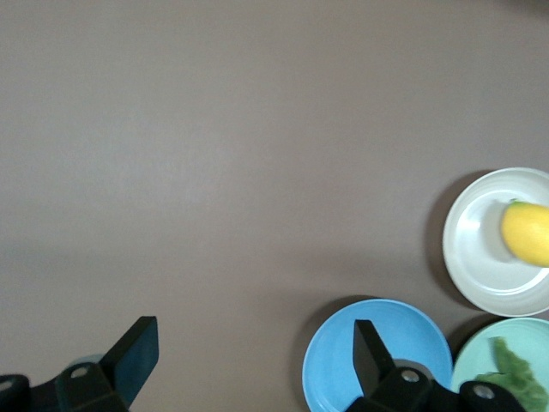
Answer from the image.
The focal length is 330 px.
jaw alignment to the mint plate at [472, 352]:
27 cm right; 15 cm down
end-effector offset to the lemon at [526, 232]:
32 cm right; 1 cm up; 25 cm forward
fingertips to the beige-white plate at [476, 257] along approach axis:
29 cm
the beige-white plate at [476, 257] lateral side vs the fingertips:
Right
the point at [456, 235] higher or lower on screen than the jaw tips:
Higher
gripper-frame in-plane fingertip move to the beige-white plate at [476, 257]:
28 cm right; 3 cm down
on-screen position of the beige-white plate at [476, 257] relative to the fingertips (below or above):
Above
